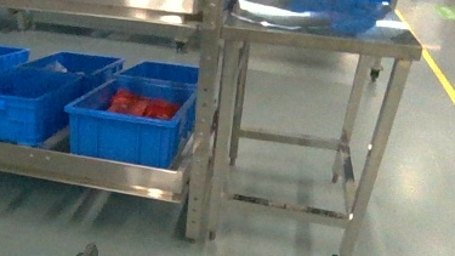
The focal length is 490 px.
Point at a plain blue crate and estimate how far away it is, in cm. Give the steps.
Position in the image: (102, 134)
Endpoints: (66, 109), (189, 129)
Size in pixels = √((189 - 66)² + (129 - 109)²) = 125 px
Actual size ≈ 39.5 cm
Depth = focal length × actual size / size in pixels = 490 × 39.5 / 125 = 154.8 cm
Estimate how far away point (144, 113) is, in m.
1.810
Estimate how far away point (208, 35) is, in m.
1.382
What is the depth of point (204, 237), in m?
1.822
